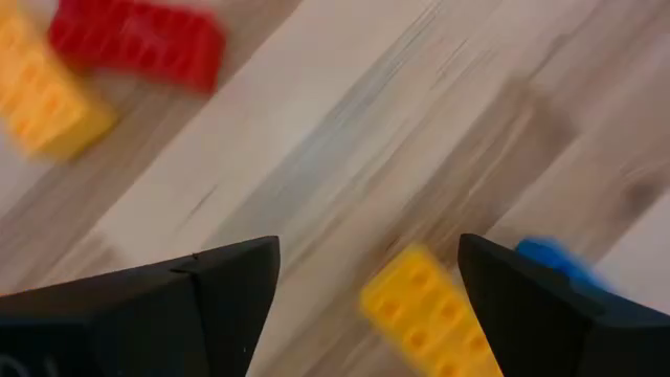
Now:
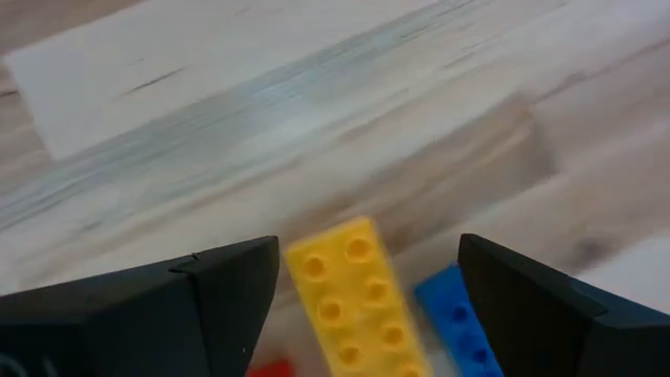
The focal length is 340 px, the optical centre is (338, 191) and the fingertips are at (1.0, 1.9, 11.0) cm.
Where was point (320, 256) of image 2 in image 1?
[390, 295]
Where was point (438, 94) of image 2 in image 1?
[440, 108]
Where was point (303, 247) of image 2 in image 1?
[373, 293]
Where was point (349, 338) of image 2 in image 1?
[441, 358]
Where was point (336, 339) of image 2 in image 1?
[432, 361]
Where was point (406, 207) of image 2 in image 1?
[449, 219]
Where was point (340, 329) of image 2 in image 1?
[430, 352]
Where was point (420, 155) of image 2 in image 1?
[444, 168]
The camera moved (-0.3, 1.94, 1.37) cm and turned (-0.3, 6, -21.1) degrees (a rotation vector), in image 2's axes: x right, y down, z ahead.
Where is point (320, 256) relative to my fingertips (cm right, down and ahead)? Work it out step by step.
Same point in image 1: (390, 295)
Lens distortion: small
Corrected for the turn = (390, 295) rotated by (0.3, -6, 21.1) degrees = (315, 298)
Disparity in y = 298 - 256 = 42 px
Pixels from centre = 298 - 191 = 107 px
Depth = (focal length * move down - pixels from centre * move ahead) / disparity = (340 * 1.94 - 107 * 1.37) / 42 = (659.6 - 146.59) / 42 = 513.01 / 42 = 12.2 cm
Right of the camera = (x - centre x) * depth / focal length = (320 - 338) * 12.2 / 340 = -0.6 cm
Down from the camera = (y - centre y) * depth / focal length = (256 - 191) * 12.2 / 340 = 2.3 cm
Offset = (right, down, depth) - fingertips = (-0.6, 2.3, 12.2) - (1.0, 1.9, 11.0) = (-1.6, 0.4, 1.2) cm
Is that point where the fingertips would close? maybe
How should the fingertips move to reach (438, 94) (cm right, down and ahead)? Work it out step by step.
Same point in image 1: (440, 108)
Lens distortion: small
Corrected for the turn = (440, 108) rotated by (0.3, -6, 21.1) degrees = (426, 143)
Disparity in y = 143 - 94 = 49 px
Pixels from centre = 143 - 191 = -48 px
Depth = (focal length * move down - pixels from centre * move ahead) / disparity = (340 * 1.94 - (-48) * 1.37) / 49 = (659.6 - (-65.76)) / 49 = 725.36 / 49 = 14.8 cm
Right of the camera = (x - centre x) * depth / focal length = (438 - 338) * 14.8 / 340 = 4.4 cm
Down from the camera = (y - centre y) * depth / focal length = (94 - 191) * 14.8 / 340 = -4.2 cm
Offset = (right, down, depth) - fingertips = (4.4, -4.2, 14.8) - (1.0, 1.9, 11.0) = (3.4, -6.1, 3.8) cm
Is that point where the fingertips would close? no
